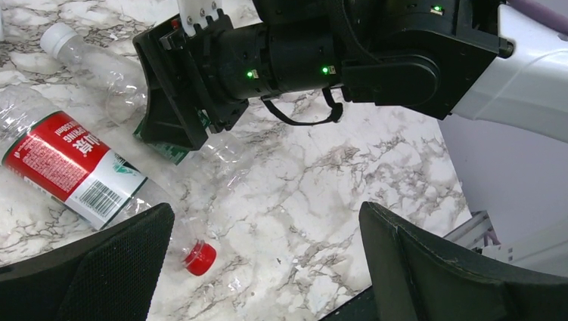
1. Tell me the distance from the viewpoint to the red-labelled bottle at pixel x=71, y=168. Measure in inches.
10.2 inches
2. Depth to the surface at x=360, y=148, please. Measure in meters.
0.567 meters
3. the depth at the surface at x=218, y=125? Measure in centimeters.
28.4 centimeters
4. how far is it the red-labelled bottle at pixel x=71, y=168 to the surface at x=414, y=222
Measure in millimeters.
539 millimeters
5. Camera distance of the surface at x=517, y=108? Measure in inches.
8.0 inches
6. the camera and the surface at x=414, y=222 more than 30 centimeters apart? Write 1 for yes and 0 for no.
1
